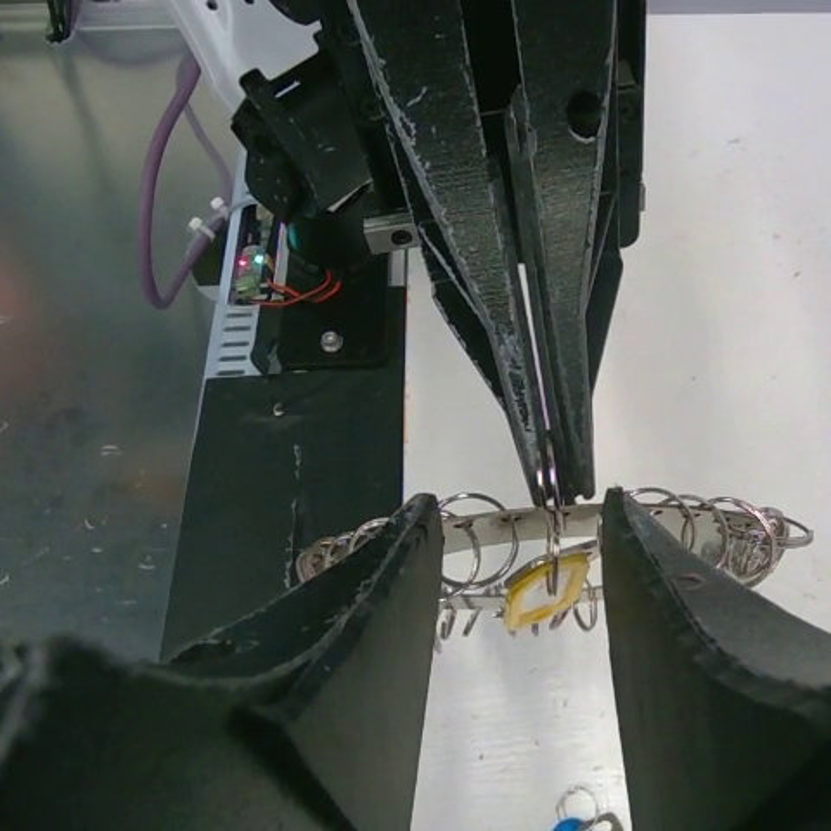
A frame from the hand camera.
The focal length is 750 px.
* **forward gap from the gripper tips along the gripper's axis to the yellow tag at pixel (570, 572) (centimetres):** 0.6
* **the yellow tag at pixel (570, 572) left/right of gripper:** right
